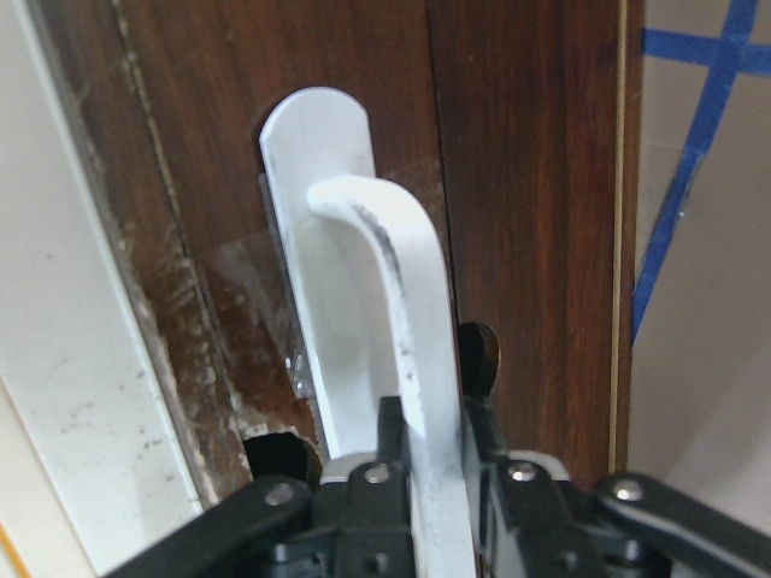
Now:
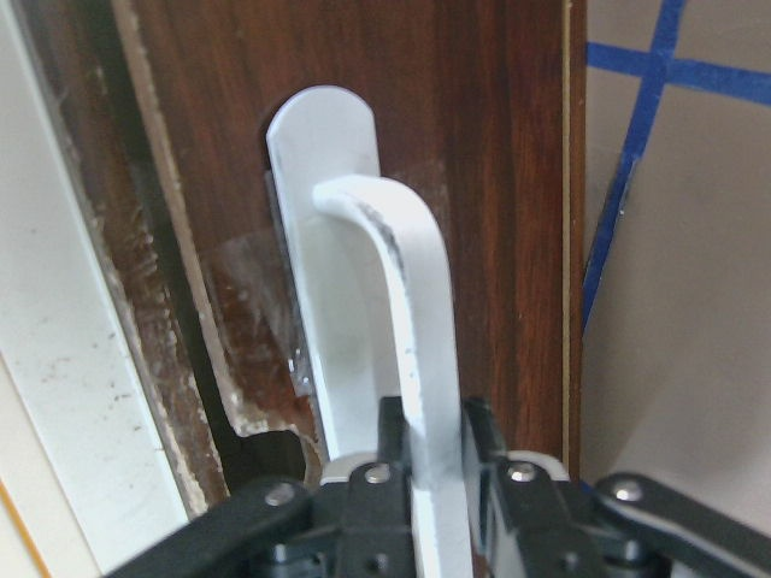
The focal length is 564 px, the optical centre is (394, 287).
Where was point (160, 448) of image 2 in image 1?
[196, 499]
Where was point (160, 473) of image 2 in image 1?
hidden
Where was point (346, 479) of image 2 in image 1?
moved
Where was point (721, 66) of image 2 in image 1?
out of view
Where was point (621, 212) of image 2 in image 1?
[680, 214]
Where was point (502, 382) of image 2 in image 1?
[553, 401]
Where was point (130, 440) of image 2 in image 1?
[162, 491]
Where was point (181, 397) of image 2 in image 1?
[220, 443]
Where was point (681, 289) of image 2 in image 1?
[749, 298]
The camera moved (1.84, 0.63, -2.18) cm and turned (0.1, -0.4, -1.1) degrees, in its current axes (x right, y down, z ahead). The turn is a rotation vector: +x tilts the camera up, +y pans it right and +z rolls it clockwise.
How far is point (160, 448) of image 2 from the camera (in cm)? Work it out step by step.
Same point in image 1: (196, 499)
Lens distortion: small
With the camera's turn undone = (196, 499) rotated by (-0.1, 0.4, 1.1) degrees = (196, 496)
Shift in y = 496 - 448 = 48 px
Pixels from centre = 496 - 287 = 209 px
Depth = (focal length * move down - pixels from centre * move ahead) / shift = (564 * 0.63 - 209 * (-2.18)) / 48 = (355.32 - (-455.62)) / 48 = 810.94 / 48 = 16.9 cm
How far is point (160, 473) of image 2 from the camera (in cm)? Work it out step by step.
Same point in image 1: hidden, so can't triangulate
Depth ~ 17.2 cm
